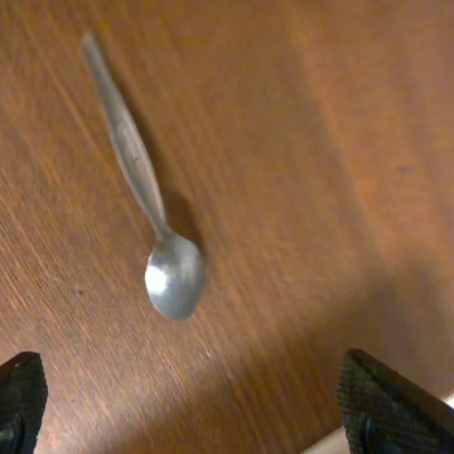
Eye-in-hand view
- end effector to the handle near 124,134 axial: 111 millimeters.
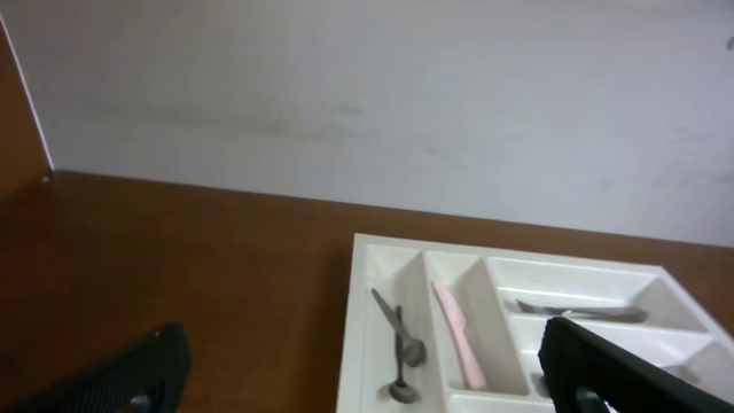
- end effector to the spoon near 404,391 axial: 171 millimeters.
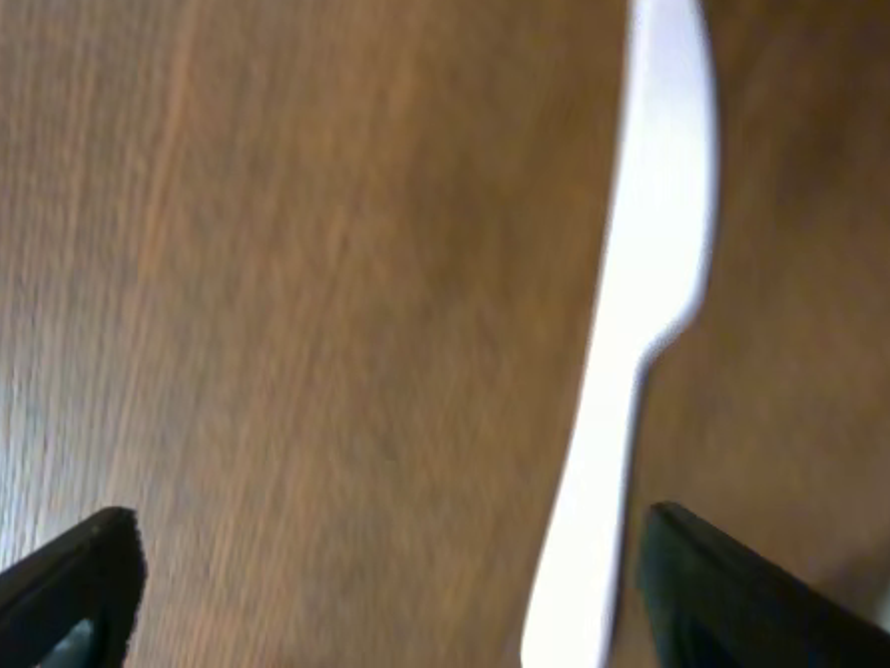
- end effector to the white plastic knife near 653,278 axial: 69 millimeters.
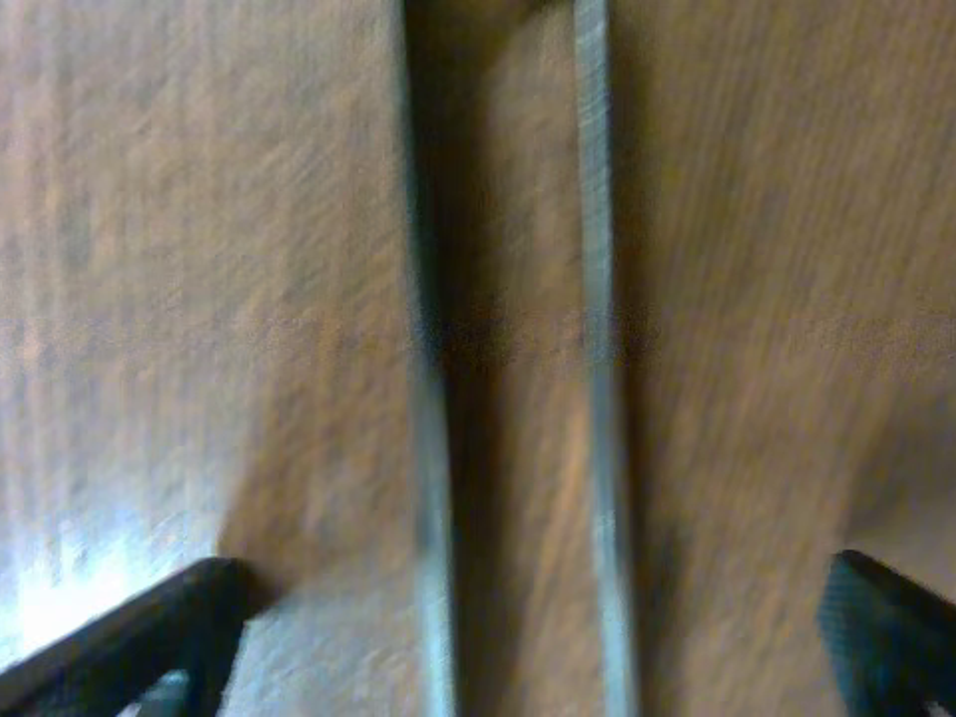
- end effector to the thin metal utensil near 610,518 axial: 9 millimeters.
